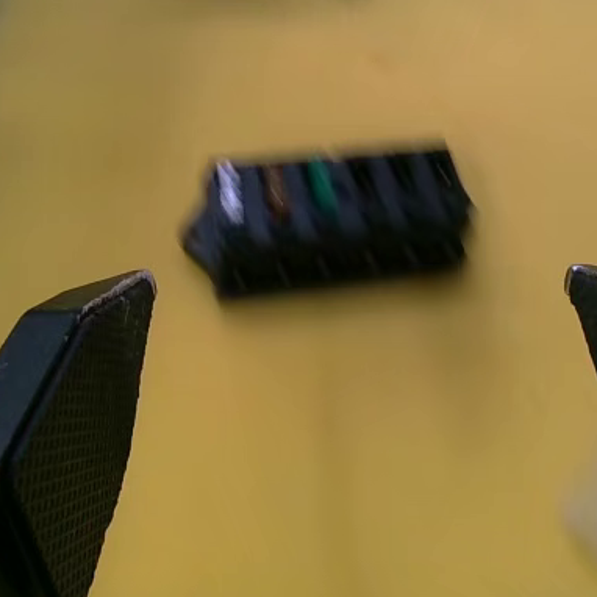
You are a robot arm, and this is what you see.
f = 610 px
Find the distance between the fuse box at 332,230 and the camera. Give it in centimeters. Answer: 20.2 cm
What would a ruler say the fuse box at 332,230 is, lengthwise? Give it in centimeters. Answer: 10.3 cm
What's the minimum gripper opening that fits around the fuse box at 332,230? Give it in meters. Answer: 0.045 m
